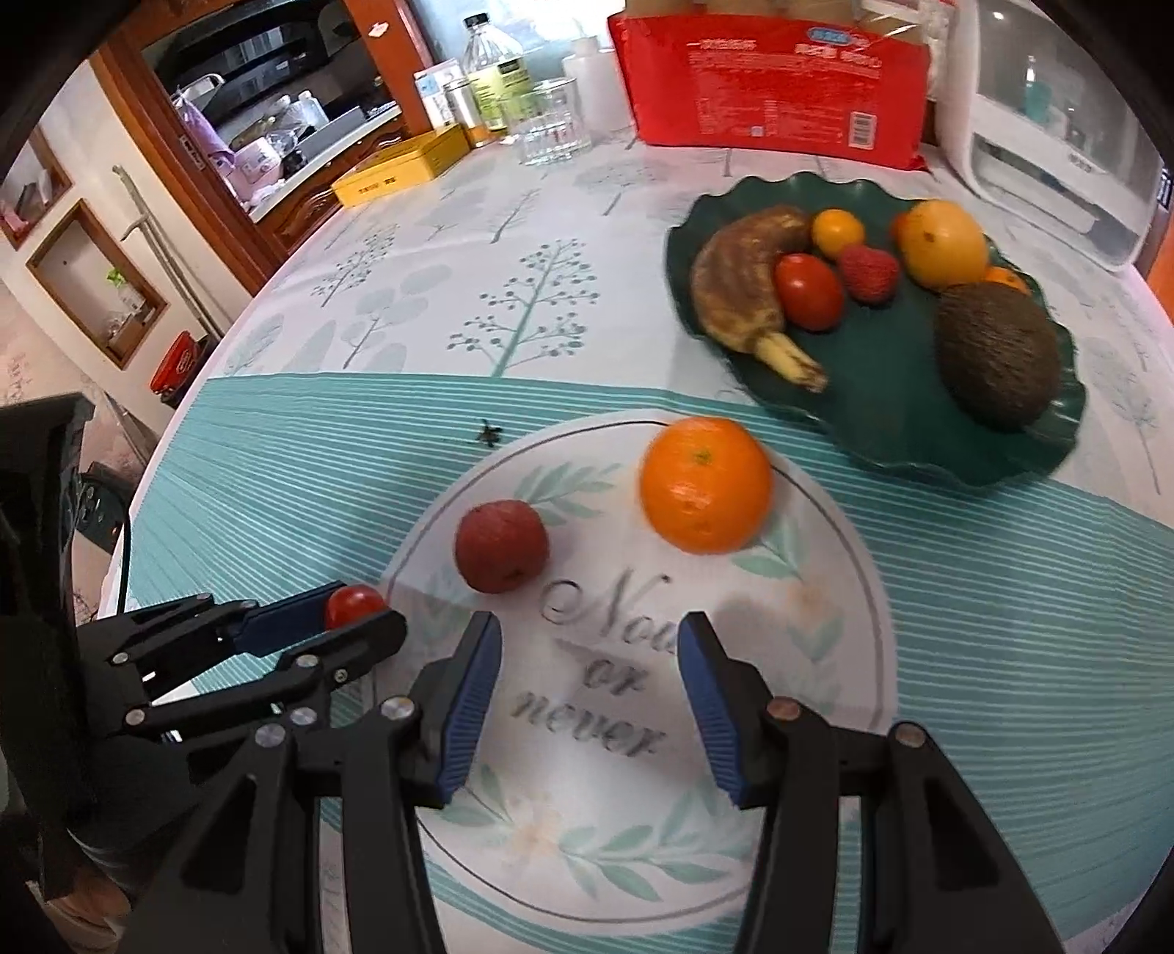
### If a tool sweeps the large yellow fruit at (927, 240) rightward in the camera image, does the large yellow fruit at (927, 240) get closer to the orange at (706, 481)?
no

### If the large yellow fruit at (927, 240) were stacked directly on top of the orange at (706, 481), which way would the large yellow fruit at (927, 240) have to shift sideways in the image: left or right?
left

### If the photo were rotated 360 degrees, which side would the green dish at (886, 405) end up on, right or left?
right

